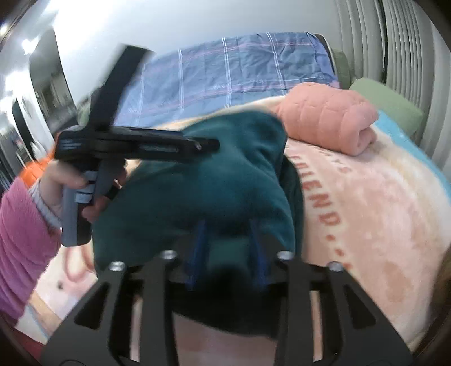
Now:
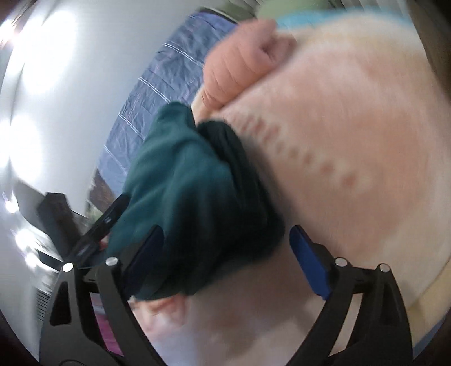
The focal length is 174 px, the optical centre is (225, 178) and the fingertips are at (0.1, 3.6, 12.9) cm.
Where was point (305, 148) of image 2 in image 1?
[349, 256]
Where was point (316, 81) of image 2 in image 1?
[382, 205]
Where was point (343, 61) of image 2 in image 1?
[405, 205]
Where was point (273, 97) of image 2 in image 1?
[346, 185]
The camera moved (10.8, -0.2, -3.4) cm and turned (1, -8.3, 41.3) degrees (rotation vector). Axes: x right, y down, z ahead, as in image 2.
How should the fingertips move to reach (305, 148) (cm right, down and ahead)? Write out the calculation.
Same point in image 1: (349, 256)
Lens distortion: too large to triangulate
Depth ~ 16.0 cm
Right of the camera ~ 8.0 cm
Down from the camera ~ -3.0 cm
From the fingertips = (right, down, depth) - fingertips = (8.0, -3.0, 16.0) - (0.1, 3.6, 12.9) = (7.9, -6.6, 3.1) cm
Between the fingers? no
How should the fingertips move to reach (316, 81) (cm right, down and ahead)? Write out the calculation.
Same point in image 1: (382, 205)
Lens distortion: too large to triangulate
Depth ~ 17.3 cm
Right of the camera ~ 11.6 cm
Down from the camera ~ -12.4 cm
From the fingertips = (right, down, depth) - fingertips = (11.6, -12.4, 17.3) - (0.1, 3.6, 12.9) = (11.5, -16.0, 4.4) cm
Between the fingers? no
